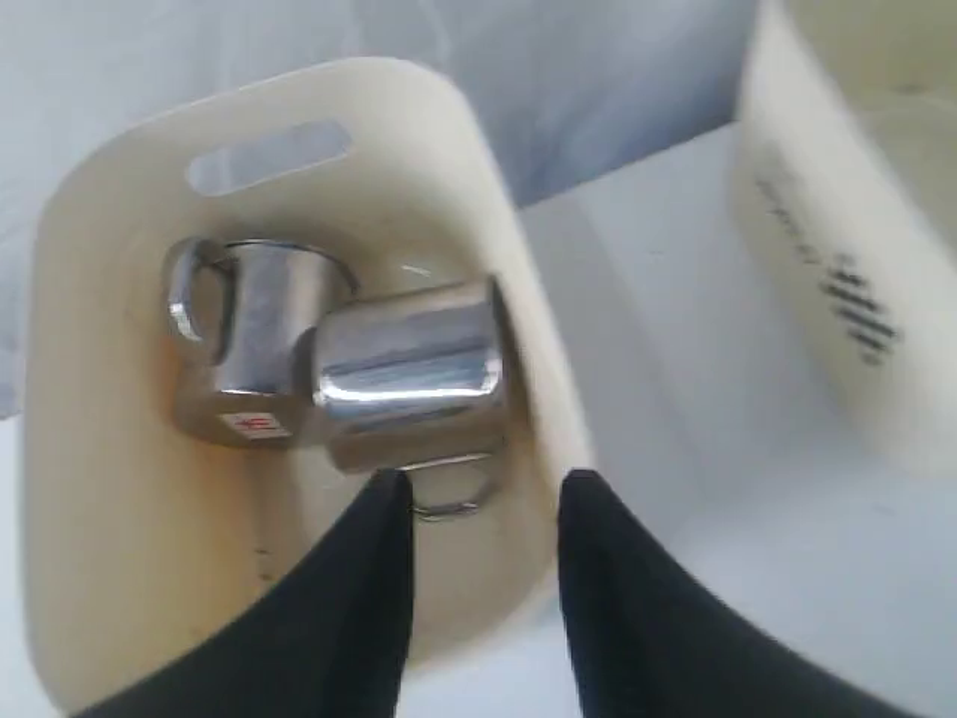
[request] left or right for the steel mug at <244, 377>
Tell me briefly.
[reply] The steel mug at <244, 377>? left.
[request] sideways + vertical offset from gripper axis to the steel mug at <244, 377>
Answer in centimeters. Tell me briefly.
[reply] Go 11.1 centimeters to the left and 7.3 centimeters down.
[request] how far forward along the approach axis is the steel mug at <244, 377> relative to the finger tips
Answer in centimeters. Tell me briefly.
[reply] The steel mug at <244, 377> is 21.6 centimeters ahead.
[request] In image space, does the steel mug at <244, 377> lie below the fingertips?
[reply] No.
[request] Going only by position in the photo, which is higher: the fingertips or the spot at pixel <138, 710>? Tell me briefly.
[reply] The fingertips are higher in the photo.
